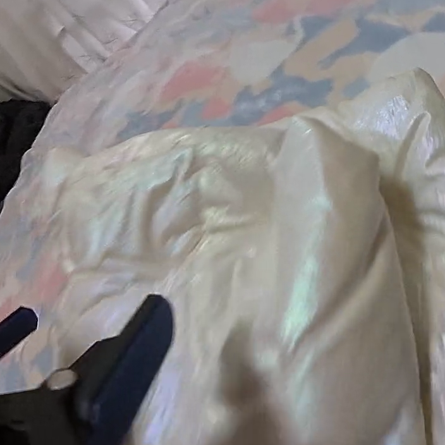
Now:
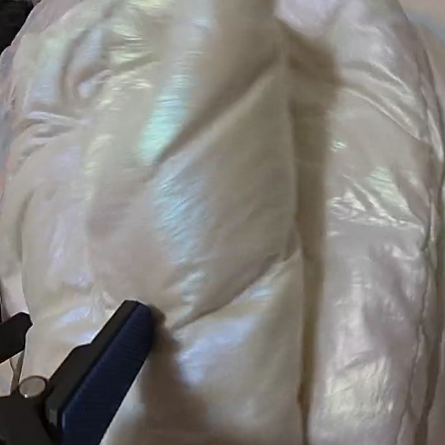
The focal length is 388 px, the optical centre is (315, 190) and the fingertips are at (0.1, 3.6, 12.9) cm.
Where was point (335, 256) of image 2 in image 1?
[438, 401]
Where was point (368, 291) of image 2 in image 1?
out of view
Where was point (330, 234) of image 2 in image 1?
[433, 380]
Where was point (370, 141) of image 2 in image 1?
out of view
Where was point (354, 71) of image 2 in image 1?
[433, 217]
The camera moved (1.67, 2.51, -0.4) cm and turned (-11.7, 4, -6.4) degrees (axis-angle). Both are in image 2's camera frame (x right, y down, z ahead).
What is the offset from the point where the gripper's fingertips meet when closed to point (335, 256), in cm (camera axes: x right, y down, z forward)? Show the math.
In image 1: (438, 401)
Lens distortion: too large to triangulate
Estimated depth ≈ 12.0 cm
Right of the camera = (x - centre x) · depth / focal length = (335 - 315) · 12.0 / 388 = 0.6 cm
Down from the camera = (y - centre y) · depth / focal length = (256 - 190) · 12.0 / 388 = 2.0 cm
Offset = (right, down, depth) - fingertips = (0.6, 2.0, 12.0) - (0.1, 3.6, 12.9) = (0.5, -1.6, -0.9) cm
If I closed now, would that point be between the fingertips? maybe
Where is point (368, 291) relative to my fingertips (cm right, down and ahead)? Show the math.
In image 1: out of view, so can't triangulate
Estimated depth ≈ 11.2 cm
Right of the camera = (x - centre x) · depth / focal length = (368 - 315) · 11.2 / 388 = 1.5 cm
Down from the camera = (y - centre y) · depth / focal length = (291 - 190) · 11.2 / 388 = 2.9 cm
Offset = (right, down, depth) - fingertips = (1.5, 2.9, 11.2) - (0.1, 3.6, 12.9) = (1.4, -0.7, -1.7) cm
If I closed now, would that point be between the fingertips? maybe
